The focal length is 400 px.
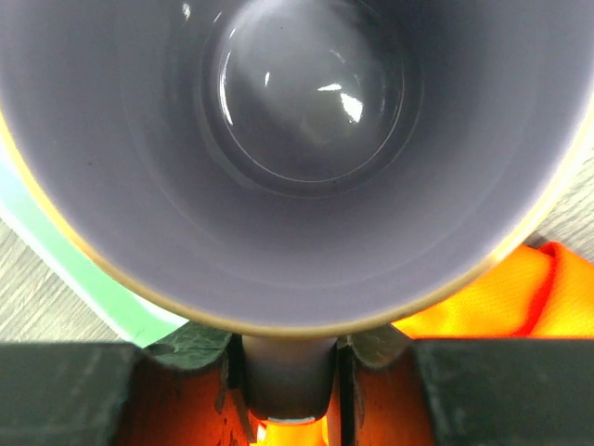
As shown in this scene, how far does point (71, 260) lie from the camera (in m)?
0.214

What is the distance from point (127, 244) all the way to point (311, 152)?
10.8 centimetres

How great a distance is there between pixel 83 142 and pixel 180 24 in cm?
6.3

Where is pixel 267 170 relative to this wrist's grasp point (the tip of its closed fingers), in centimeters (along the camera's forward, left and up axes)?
(1.7, 1.0, 4.2)

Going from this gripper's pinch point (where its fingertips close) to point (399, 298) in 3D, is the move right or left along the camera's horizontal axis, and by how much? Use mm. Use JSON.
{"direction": "right", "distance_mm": 17}

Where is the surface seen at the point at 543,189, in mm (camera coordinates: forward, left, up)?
(56, -35, 5)

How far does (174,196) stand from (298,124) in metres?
0.083

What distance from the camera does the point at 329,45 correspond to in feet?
0.504

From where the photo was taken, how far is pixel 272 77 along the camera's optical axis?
0.159 meters

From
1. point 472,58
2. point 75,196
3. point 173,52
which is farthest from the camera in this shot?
point 173,52

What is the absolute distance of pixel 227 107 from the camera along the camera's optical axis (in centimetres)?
16.2

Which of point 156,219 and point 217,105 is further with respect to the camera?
point 217,105

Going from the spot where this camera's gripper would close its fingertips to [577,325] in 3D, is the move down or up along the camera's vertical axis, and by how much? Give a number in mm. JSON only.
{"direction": "down", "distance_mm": 19}

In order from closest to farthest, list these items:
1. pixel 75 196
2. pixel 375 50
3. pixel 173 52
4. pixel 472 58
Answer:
pixel 75 196 → pixel 472 58 → pixel 173 52 → pixel 375 50

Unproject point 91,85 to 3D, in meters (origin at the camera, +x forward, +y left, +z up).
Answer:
(0.078, 0.040, 0.027)

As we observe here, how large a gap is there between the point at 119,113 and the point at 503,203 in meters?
0.077

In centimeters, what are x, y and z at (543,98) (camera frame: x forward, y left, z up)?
(6.3, -3.9, 2.0)

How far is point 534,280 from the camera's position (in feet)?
0.530

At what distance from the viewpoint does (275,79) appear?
15.9 cm

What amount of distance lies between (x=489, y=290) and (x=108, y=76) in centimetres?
15.3

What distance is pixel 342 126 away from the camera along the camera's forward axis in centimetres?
16.1

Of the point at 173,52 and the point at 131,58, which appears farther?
the point at 173,52

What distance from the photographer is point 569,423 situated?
3.0 cm

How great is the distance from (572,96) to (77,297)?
25.0 centimetres

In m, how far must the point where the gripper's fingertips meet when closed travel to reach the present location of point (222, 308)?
0.087

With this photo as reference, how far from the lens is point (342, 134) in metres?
0.161

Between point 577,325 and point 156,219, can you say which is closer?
point 156,219
